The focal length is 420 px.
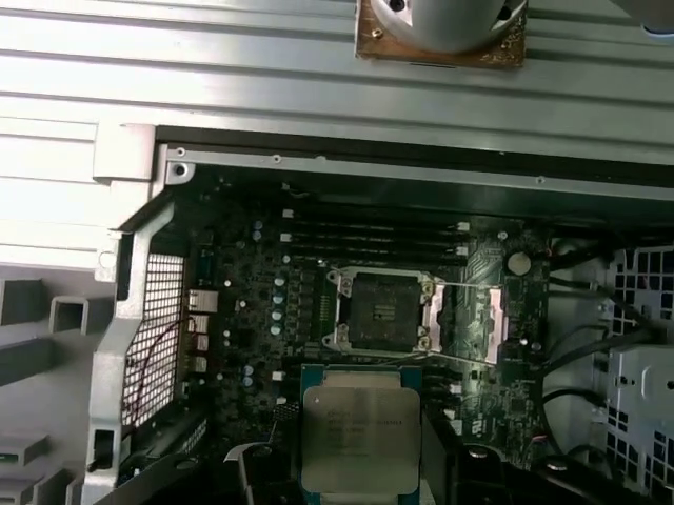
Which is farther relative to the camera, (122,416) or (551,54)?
(551,54)

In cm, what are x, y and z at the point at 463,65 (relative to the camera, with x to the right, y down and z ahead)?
(12.1, -17.9, 38.9)

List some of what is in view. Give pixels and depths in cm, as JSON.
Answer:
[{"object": "bare socket", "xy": [379, 309], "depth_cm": 36.0}, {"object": "cpu", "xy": [360, 440], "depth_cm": 15.0}]

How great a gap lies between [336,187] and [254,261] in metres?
0.111

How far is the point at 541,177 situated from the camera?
0.216m

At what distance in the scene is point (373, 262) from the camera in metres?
0.362

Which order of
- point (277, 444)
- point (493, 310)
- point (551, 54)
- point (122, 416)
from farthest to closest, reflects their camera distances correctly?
point (551, 54) > point (493, 310) > point (122, 416) > point (277, 444)

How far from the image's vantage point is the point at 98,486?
0.207 metres

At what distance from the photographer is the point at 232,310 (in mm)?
359

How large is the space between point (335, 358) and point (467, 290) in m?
0.128

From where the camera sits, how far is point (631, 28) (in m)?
0.396

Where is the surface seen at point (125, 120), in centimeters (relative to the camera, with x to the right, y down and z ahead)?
(-19.6, -12.8, 38.8)

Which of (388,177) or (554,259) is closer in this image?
(388,177)

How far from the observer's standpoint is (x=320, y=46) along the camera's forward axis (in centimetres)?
39.3

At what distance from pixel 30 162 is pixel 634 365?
52.5 cm

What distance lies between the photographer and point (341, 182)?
0.850ft

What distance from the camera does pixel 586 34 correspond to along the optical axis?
15.55 inches

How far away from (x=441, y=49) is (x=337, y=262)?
0.706ft
